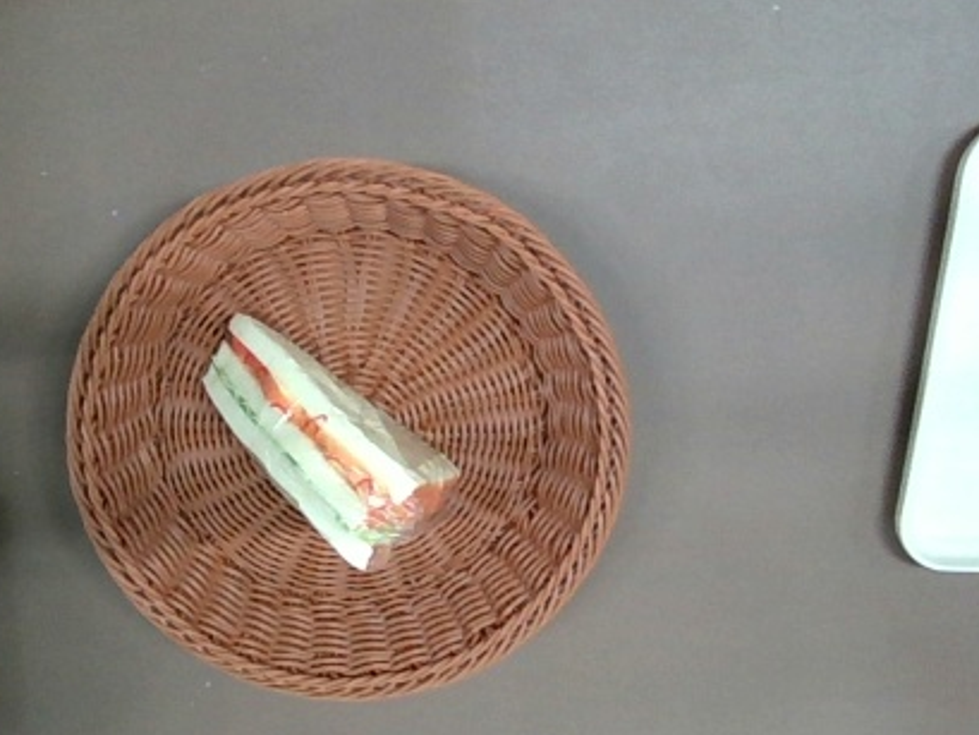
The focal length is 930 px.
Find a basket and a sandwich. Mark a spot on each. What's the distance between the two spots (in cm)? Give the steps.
Basket: pixel (168, 547), depth: about 52.4 cm
Sandwich: pixel (324, 441), depth: about 44.1 cm
Difference in the image plane: about 11.4 cm
Depth difference = 52.4 - 44.1 = 8.3 cm
Total distance = sqrt(difference in the image plane^2 + depth difference^2) = sqrt(11.4^2 + 8.3^2) = 14.1 cm
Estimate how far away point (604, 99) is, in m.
0.50
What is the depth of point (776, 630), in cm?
57.4
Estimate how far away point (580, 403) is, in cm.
49.9
